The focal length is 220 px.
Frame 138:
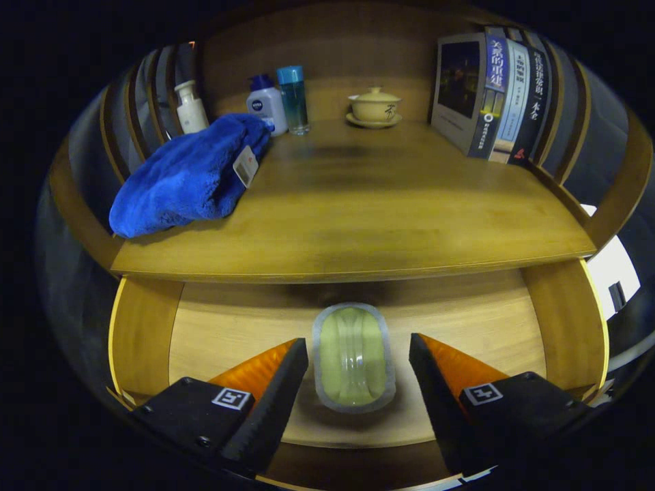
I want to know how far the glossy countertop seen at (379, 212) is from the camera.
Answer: Estimated at 17.4 cm.
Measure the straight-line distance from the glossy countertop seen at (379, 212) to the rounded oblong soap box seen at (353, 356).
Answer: Around 15.8 cm, point to point.
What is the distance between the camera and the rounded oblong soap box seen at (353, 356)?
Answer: Approximately 19.2 cm.
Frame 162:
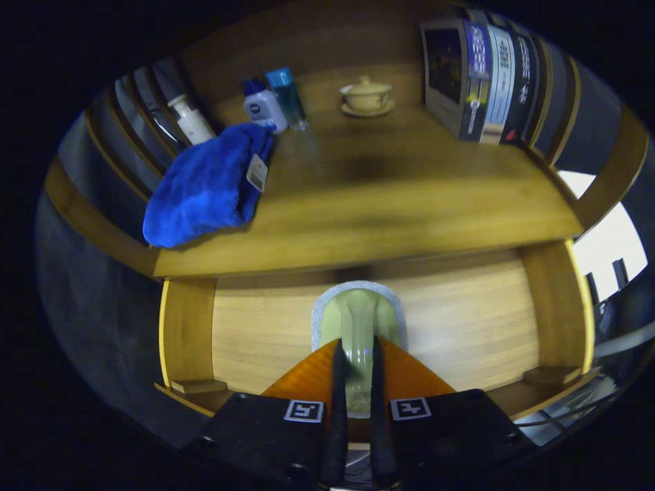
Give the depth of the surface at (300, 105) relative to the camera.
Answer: 30.3 cm, roughly.
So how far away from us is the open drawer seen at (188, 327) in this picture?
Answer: 27.3 cm or so.
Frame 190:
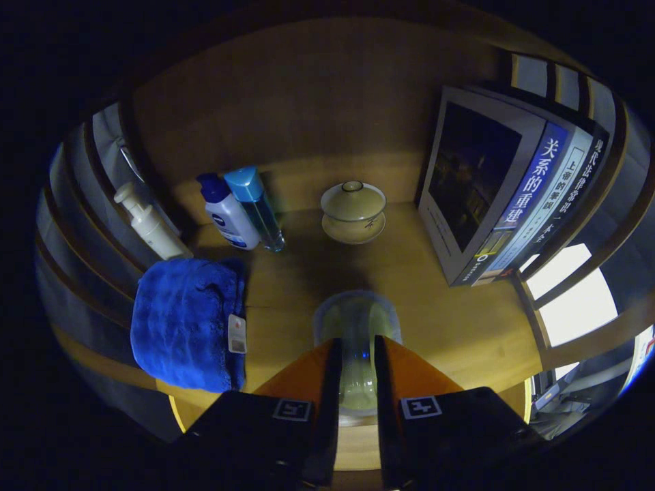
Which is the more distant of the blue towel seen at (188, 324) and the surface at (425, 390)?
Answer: My answer is the blue towel seen at (188, 324).
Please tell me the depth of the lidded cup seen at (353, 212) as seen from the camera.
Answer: 27.4 cm, roughly.
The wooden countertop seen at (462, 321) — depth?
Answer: Around 22.2 cm.
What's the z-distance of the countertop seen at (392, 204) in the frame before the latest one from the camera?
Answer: Roughly 20.9 cm from the viewpoint.
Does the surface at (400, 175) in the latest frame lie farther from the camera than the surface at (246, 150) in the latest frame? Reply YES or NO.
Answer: YES
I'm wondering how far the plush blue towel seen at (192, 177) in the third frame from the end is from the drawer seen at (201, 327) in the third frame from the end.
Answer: That's roughly 22.0 cm.
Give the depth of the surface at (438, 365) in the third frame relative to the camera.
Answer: Depth: 19.3 cm.
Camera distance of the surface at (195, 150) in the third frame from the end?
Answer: The camera is 19.0 cm from the surface at (195, 150) in the third frame from the end.
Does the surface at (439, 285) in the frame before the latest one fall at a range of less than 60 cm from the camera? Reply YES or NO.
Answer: YES
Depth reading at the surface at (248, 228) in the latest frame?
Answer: Approximately 30.4 cm.
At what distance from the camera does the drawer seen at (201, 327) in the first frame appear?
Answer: Its depth is about 25.0 cm.
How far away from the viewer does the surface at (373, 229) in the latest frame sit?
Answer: 30.6 cm, roughly.
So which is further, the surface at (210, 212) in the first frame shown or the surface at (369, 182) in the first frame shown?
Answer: The surface at (369, 182) in the first frame shown is further away.
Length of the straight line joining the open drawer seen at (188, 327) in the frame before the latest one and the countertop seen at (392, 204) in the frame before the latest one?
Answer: Roughly 34.4 cm.
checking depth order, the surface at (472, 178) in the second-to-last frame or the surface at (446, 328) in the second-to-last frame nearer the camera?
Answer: Pretty sure it's the surface at (472, 178) in the second-to-last frame.
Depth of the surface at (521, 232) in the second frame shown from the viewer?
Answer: 15.5 cm, roughly.
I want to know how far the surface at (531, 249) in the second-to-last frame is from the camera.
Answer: The depth is 21.7 cm.
